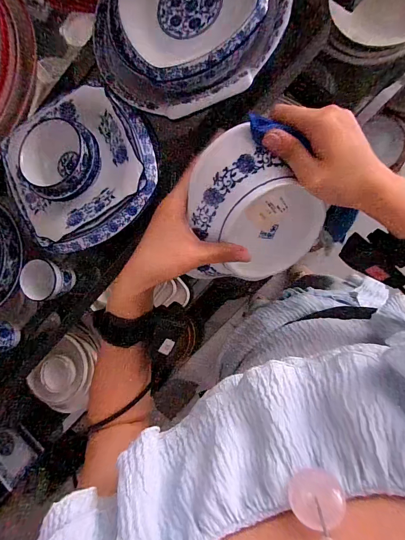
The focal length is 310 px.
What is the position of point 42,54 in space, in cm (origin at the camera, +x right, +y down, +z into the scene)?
(-29.1, -39.3, 56.8)

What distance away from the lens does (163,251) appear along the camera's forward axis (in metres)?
0.29

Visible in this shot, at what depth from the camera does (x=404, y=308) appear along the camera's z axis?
0.39 metres

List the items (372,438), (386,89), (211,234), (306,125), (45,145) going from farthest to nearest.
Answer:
(386,89) → (45,145) → (211,234) → (306,125) → (372,438)

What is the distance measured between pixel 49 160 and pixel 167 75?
20.3cm

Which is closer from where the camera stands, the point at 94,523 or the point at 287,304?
the point at 94,523

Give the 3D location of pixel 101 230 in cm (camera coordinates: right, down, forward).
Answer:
(-15.3, -6.0, 47.1)

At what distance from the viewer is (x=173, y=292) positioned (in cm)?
85.3

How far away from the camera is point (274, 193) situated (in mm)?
282

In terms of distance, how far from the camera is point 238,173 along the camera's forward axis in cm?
26.3

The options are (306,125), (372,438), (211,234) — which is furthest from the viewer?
(211,234)

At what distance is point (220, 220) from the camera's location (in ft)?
0.93

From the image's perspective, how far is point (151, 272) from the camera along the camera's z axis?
0.29m

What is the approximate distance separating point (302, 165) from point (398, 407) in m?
0.19

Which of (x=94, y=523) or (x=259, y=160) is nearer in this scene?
(x=94, y=523)

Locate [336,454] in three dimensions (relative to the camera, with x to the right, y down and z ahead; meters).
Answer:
(0.082, 0.113, 0.190)

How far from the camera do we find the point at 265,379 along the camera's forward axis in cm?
24.2

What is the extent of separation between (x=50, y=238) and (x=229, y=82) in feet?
1.12

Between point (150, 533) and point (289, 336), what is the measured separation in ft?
0.83

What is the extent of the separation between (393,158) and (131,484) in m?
1.27

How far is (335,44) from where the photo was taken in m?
0.72

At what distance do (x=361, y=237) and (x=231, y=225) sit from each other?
13.5 centimetres
